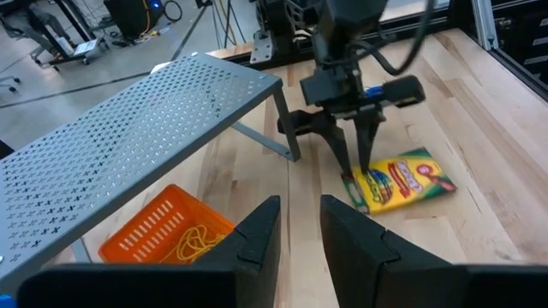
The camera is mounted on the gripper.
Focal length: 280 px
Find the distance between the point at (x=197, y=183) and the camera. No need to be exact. 42 cm
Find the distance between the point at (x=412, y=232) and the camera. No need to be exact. 29 cm
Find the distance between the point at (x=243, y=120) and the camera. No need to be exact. 50 cm
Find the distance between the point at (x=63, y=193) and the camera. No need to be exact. 26 cm
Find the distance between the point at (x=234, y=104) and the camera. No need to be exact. 29 cm
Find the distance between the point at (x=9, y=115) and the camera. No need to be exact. 322 cm
